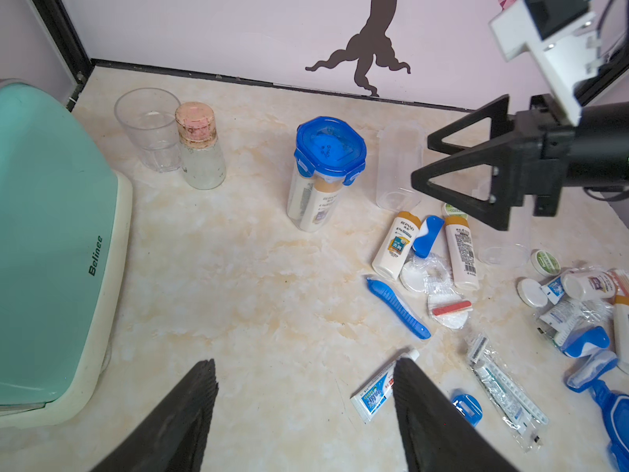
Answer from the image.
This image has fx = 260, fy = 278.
Is the yellow-capped white bottle at <324, 200> in front of point <296, 66>, as seen from the camera?
Yep

dist point <424, 231> to the yellow-capped white bottle at <324, 200>?
About 212 millimeters

need distance point <456, 321> to point <31, 389>
About 471 millimeters

Point <456, 321> — depth?
About 398 millimeters

Judge whether point <31, 389> lies more than 420 millimeters away from the camera.
Nope

If you measured straight from point <296, 66> to point <416, 397> with a ruler, what would you get?
About 638 millimeters

How far is point <419, 234> away from point <266, 139>?
About 316 millimeters

In this photo, does point <416, 397> lie less than 100 millimeters from the point the shot was taken from?
Yep

